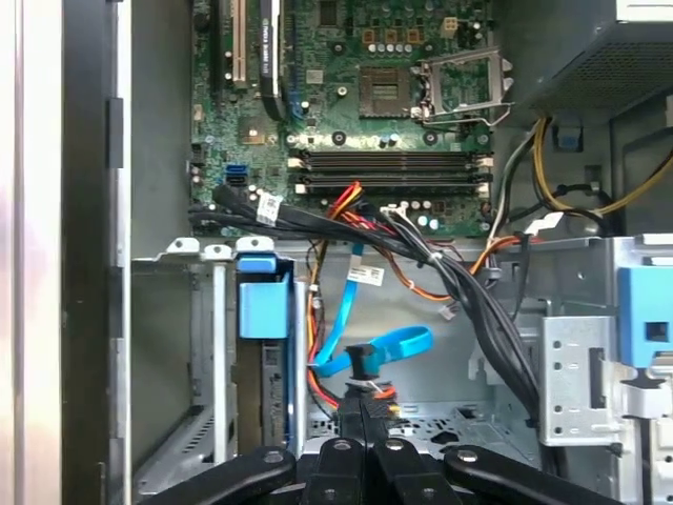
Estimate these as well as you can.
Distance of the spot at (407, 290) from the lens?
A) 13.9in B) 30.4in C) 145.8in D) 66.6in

A) 13.9in

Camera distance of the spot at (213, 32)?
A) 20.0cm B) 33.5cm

B) 33.5cm

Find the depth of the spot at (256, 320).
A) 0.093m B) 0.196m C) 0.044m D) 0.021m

B) 0.196m

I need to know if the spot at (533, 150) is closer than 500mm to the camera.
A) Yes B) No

A) Yes

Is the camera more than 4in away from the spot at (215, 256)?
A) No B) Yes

B) Yes

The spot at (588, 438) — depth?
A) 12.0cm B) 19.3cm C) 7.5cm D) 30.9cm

B) 19.3cm

